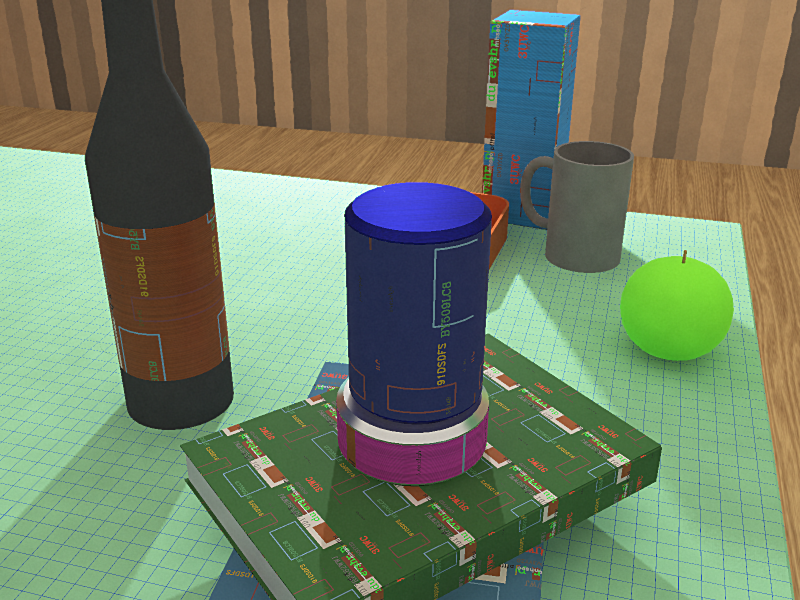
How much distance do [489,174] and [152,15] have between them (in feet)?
1.532

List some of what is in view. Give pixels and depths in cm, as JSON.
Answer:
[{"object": "box", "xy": [527, 103], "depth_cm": 86.7}, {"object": "mug", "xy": [583, 204], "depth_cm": 79.9}]

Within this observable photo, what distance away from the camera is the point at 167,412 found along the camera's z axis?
602 millimetres

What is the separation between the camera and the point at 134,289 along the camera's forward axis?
559 mm

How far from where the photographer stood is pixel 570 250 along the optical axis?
82.4 cm

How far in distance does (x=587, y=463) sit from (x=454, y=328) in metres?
0.121

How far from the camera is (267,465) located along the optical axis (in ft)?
1.605

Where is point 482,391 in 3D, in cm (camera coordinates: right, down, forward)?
(4.6, 5.1, 49.3)

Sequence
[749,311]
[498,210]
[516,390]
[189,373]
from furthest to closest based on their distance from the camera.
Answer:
1. [498,210]
2. [749,311]
3. [189,373]
4. [516,390]

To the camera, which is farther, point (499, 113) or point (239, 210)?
point (239, 210)

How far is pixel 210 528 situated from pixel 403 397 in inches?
6.25

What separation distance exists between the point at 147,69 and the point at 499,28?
42.6 cm

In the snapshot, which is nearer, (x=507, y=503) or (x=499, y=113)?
(x=507, y=503)

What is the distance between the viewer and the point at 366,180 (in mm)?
2824

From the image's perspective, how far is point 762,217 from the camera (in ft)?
8.400

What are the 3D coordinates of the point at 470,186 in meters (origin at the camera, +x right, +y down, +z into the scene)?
(0.221, -0.357, 2.778)

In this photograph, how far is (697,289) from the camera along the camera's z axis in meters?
0.648

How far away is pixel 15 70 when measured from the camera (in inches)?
137.82
